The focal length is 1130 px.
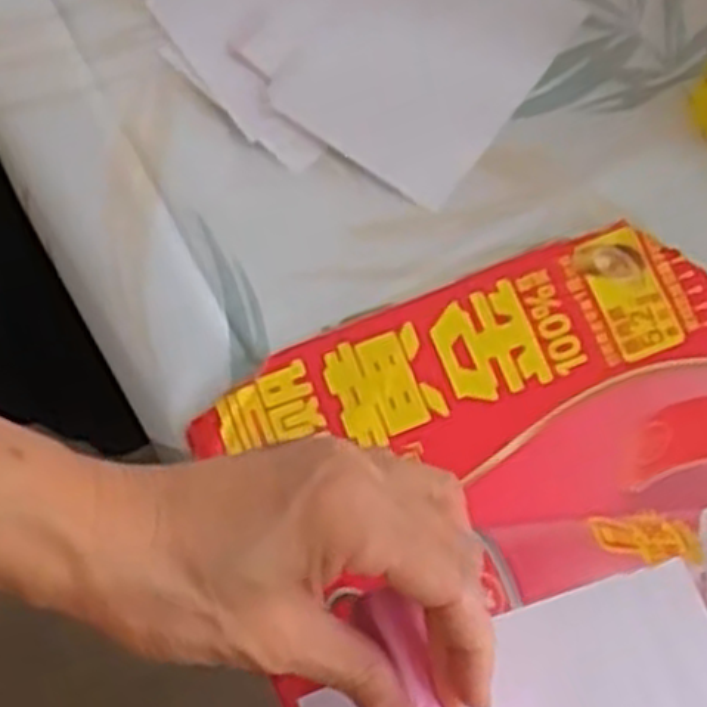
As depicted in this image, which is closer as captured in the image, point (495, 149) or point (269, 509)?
point (269, 509)

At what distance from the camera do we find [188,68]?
0.452m

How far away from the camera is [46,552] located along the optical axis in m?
0.287

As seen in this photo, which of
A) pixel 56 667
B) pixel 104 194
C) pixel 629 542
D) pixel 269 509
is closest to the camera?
pixel 269 509

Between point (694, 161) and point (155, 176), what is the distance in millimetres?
206

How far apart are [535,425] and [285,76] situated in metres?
0.168

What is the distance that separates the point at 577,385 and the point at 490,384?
0.102 feet

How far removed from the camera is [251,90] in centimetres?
44.6

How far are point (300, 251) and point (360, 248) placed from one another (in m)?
0.023

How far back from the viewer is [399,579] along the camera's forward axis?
1.010 feet

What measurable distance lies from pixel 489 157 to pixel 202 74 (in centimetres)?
11.7

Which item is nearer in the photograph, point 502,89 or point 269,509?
point 269,509

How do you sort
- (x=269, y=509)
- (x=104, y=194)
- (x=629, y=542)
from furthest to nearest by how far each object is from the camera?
1. (x=104, y=194)
2. (x=629, y=542)
3. (x=269, y=509)

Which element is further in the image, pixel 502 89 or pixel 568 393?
pixel 502 89

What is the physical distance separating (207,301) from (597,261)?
0.472 feet

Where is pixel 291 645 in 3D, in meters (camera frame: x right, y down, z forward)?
(-0.017, 0.081, 0.313)

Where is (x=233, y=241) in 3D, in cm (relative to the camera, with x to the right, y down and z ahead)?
(-4.4, -4.2, 42.6)

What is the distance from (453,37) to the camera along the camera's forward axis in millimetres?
453

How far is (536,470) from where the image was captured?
395 mm

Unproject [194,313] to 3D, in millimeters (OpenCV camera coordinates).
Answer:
(-58, -14, 420)

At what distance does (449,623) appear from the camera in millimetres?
317

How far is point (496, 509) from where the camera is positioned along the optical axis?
393mm

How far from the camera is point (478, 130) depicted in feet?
1.442
